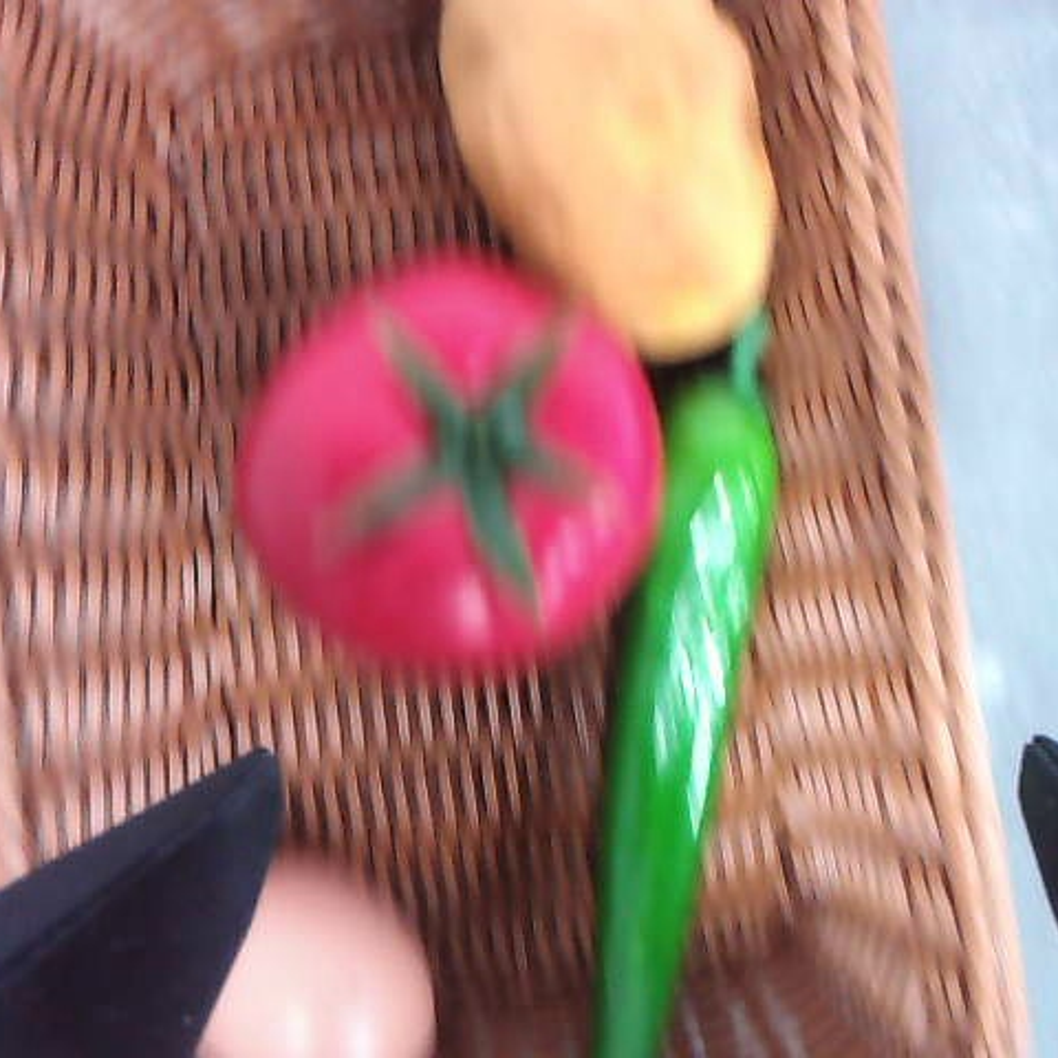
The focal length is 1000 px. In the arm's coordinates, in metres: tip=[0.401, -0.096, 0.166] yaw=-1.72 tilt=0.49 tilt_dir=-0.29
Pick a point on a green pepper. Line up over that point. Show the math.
Green pepper: pixel (684, 662)
Spot straight below the gripper: (627, 719)
Offset right in the picture ≈ 0.013 m
Offset up in the picture ≈ 0.013 m
Picture right, in the arm's axes = (cos(yaw), sin(yaw)) = (cos(-1.72), sin(-1.72)) = (-0.149, -0.989)
Picture up, in the arm's axes = (-sin(yaw), cos(yaw)) = (0.989, -0.149)
Move = offset right * picture right + offset up * picture up = 0.013 * (-0.149, -0.989) + 0.013 * (0.989, -0.149) = (0.011, -0.015) m
Goal = tip + move = (0.401, -0.096) + (0.011, -0.015) = (0.412, -0.111) m
Distance to move = sqrt(0.011^2 + (-0.015)^2) = 0.019 m
Already lined up (within 0.02 m)? 0.019 < 0.02, so yes
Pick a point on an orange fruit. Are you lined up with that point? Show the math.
Orange fruit: pixel (607, 157)
Spot straight below the gripper: (627, 719)
Offset right in the picture ≈ -0.005 m
Offset up in the picture ≈ 0.113 m
Picture right, in the arm's axes = (cos(yaw), sin(yaw)) = (cos(-1.72), sin(-1.72)) = (-0.149, -0.989)
Picture up, in the arm's axes = (-sin(yaw), cos(yaw)) = (0.989, -0.149)
Move = offset right * picture right + offset up * picture up = -0.005 * (-0.149, -0.989) + 0.113 * (0.989, -0.149) = (0.113, -0.012) m
Goal = tip + move = (0.401, -0.096) + (0.113, -0.012) = (0.514, -0.108) m
Distance to move = sqrt(0.113^2 + (-0.012)^2) = 0.114 m
Lined up (within 0.02 m)? 0.114 >= 0.02, so no
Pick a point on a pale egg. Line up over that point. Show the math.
Pale egg: pixel (320, 970)
Spot straight below the gripper: (627, 719)
Offset right in the picture ≈ -0.063 m
Offset up in the picture ≈ -0.049 m
Picture right, in the arm's axes = (cos(yaw), sin(yaw)) = (cos(-1.72), sin(-1.72)) = (-0.149, -0.989)
Picture up, in the arm's axes = (-sin(yaw), cos(yaw)) = (0.989, -0.149)
Move = offset right * picture right + offset up * picture up = -0.063 * (-0.149, -0.989) + (-0.049) * (0.989, -0.149) = (-0.039, 0.070) m
Goal = tip + move = (0.401, -0.096) + (-0.039, 0.070) = (0.362, -0.026) m
Distance to move = sqrt((-0.039)^2 + 0.070^2) = 0.080 m
Already lined up (within 0.02 m)? 0.080 >= 0.02, so no
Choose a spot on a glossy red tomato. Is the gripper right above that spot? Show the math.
Glossy red tomato: pixel (452, 457)
Spot straight below the gripper: (627, 719)
Offset right in the picture ≈ -0.033 m
Offset up in the picture ≈ 0.051 m
Picture right, in the arm's axes = (cos(yaw), sin(yaw)) = (cos(-1.72), sin(-1.72)) = (-0.149, -0.989)
Picture up, in the arm's axes = (-sin(yaw), cos(yaw)) = (0.989, -0.149)
Move = offset right * picture right + offset up * picture up = -0.033 * (-0.149, -0.989) + 0.051 * (0.989, -0.149) = (0.055, 0.025) m
Goal = tip + move = (0.401, -0.096) + (0.055, 0.025) = (0.456, -0.071) m
Distance to move = sqrt(0.055^2 + 0.025^2) = 0.060 m
Lined up (within 0.02 m)? 0.060 >= 0.02, so no
